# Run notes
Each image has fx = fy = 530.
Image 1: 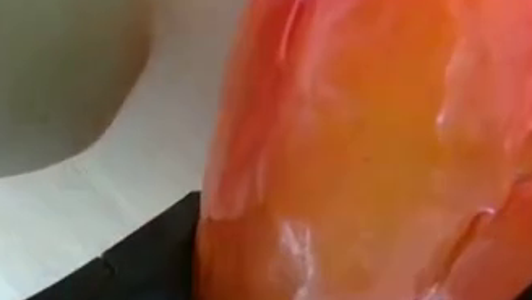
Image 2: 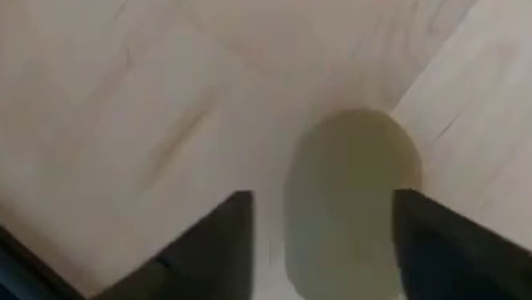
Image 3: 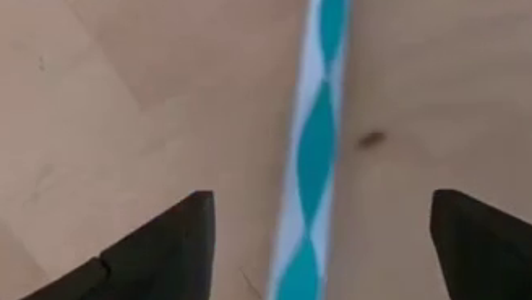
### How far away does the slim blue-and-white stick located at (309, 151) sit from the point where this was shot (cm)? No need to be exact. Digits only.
13

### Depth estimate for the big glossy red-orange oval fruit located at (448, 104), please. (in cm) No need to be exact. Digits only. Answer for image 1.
6

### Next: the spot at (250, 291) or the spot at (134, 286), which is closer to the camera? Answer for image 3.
spot at (134, 286)

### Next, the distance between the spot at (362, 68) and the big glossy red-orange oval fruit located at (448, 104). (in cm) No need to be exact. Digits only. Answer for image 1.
1

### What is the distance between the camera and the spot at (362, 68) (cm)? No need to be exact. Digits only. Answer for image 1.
6

